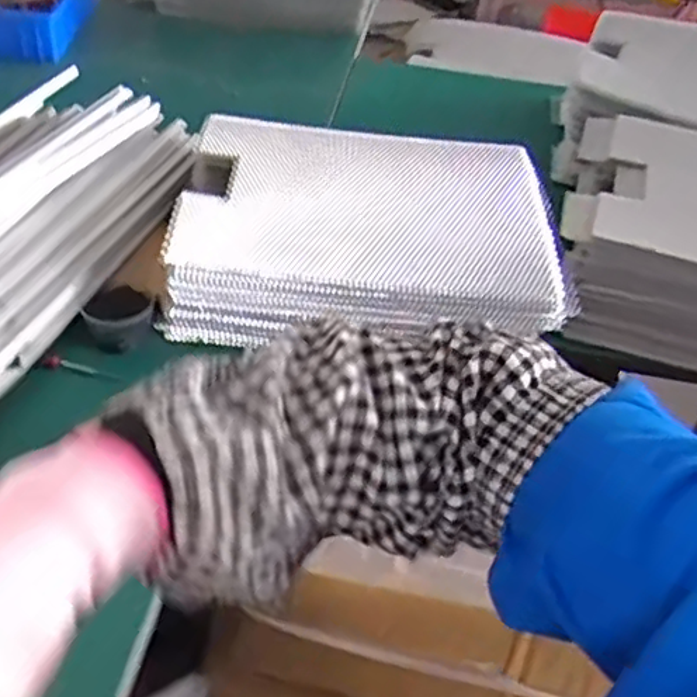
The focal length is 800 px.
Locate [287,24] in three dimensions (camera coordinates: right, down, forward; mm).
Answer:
(-93, -494, 1202)

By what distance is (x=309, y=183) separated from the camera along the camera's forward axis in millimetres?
821

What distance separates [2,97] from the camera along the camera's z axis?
1.095m

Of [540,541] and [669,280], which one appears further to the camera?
[669,280]

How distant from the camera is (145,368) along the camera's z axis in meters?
0.729

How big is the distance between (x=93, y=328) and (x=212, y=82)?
2.452 feet

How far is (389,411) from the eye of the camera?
1.113 feet

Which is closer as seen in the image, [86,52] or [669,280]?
[669,280]

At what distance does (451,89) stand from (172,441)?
1.010m

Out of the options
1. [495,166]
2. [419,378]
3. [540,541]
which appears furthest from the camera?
[495,166]

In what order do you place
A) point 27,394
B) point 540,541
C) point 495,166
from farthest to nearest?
point 495,166, point 27,394, point 540,541

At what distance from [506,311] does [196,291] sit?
0.886 ft

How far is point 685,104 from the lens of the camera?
0.992 meters

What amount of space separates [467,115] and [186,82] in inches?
18.88

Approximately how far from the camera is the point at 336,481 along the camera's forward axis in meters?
0.333

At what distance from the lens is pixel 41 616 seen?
9.07 inches

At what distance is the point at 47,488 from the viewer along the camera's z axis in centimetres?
25.2

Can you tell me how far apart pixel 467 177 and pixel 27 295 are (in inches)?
17.14

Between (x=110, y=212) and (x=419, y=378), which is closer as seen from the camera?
(x=419, y=378)

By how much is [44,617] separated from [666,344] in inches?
25.74

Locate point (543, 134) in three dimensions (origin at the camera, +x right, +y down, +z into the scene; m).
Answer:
(0.271, -0.299, 1.123)

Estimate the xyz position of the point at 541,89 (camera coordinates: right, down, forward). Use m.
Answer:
(0.267, -0.359, 1.111)

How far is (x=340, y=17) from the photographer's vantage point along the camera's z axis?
1201mm
